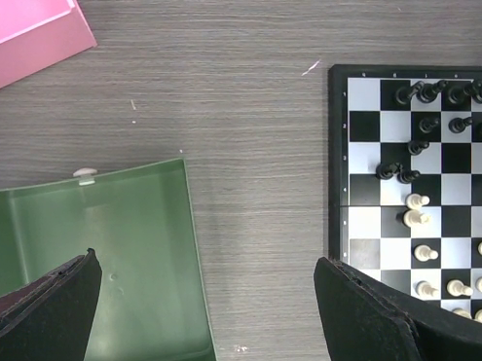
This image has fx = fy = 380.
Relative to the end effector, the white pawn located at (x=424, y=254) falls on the right.
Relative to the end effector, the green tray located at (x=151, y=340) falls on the left.
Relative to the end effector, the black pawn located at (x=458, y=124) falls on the right.
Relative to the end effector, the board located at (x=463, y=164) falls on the right.
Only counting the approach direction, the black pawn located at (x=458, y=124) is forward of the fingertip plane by 22.6 centimeters.
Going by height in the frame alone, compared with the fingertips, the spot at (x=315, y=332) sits lower.
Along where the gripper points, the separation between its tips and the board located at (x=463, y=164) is 20.3 centimeters.
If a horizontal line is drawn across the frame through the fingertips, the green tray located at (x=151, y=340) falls below it.
